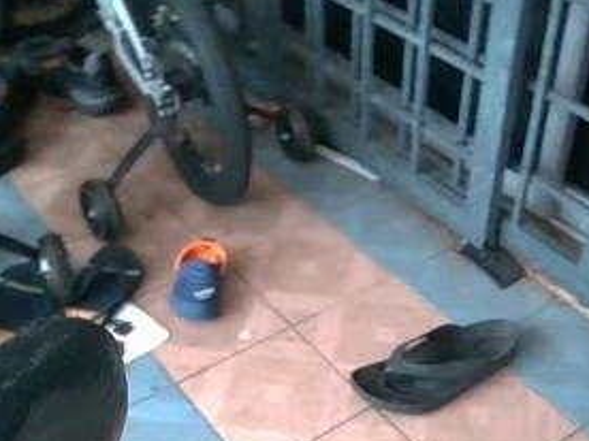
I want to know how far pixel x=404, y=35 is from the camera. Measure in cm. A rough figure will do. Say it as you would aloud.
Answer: one hundred forty-one centimetres
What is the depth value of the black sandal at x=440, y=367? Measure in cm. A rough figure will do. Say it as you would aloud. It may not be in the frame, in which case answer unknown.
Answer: one hundred sixteen centimetres
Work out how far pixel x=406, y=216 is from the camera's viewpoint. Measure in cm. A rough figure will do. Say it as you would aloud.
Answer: one hundred fifty-one centimetres
